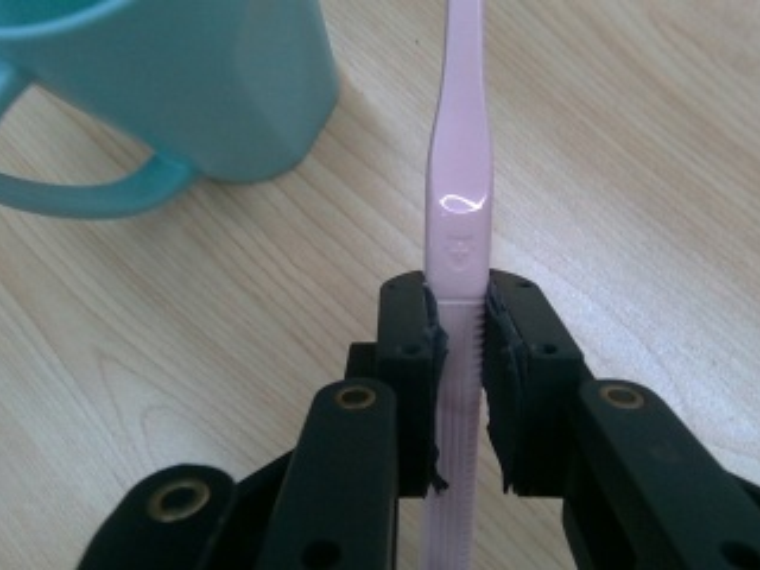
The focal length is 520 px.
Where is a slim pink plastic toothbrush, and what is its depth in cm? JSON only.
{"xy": [457, 193], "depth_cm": 9.3}
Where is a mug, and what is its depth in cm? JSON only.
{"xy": [205, 74], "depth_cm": 12.7}
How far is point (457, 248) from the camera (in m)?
0.095
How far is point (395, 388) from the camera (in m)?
0.077
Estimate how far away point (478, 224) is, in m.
0.094
